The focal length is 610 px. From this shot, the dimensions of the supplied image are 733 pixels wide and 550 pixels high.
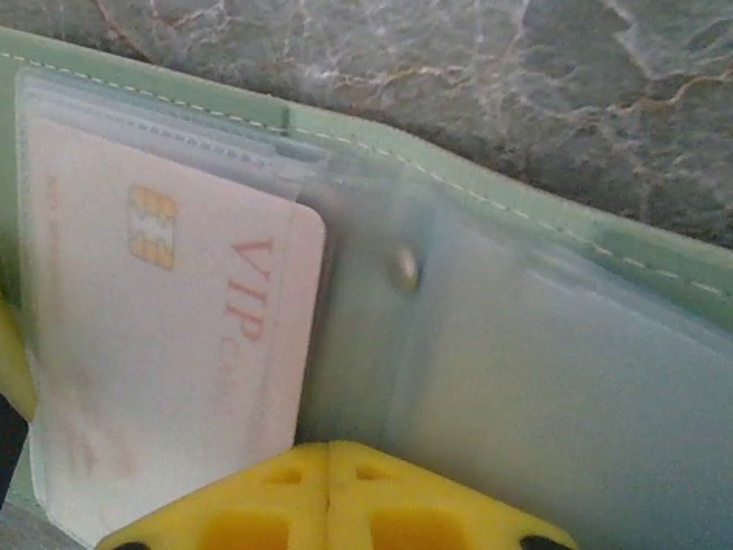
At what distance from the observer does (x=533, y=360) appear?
7.9cm

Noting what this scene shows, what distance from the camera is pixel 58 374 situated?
0.365ft

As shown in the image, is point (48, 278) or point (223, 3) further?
point (48, 278)

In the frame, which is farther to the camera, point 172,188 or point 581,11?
point 172,188

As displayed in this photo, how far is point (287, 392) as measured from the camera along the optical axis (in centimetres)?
9.3

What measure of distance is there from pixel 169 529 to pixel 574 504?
5.2cm

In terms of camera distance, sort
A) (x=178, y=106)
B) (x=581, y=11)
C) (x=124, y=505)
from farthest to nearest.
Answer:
(x=124, y=505) → (x=178, y=106) → (x=581, y=11)

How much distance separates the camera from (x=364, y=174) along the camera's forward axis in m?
0.081

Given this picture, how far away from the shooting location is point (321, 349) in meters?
0.091

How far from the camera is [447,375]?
85 mm

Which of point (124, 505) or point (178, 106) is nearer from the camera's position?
point (178, 106)

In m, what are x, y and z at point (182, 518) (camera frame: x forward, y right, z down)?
(0.069, -0.021, 0.028)

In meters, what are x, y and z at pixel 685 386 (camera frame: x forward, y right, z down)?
(0.073, 0.037, 0.013)

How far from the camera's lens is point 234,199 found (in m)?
0.086

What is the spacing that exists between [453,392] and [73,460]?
7.9cm

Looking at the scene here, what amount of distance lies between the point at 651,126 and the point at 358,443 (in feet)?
0.186

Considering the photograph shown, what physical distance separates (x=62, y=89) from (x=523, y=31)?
7.2cm

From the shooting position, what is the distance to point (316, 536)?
0.066 metres

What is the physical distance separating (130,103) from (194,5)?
0.71 inches

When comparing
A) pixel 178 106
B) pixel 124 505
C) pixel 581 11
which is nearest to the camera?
pixel 581 11

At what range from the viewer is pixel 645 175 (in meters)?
0.072

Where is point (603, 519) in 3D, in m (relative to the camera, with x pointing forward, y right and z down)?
(0.082, 0.031, 0.032)
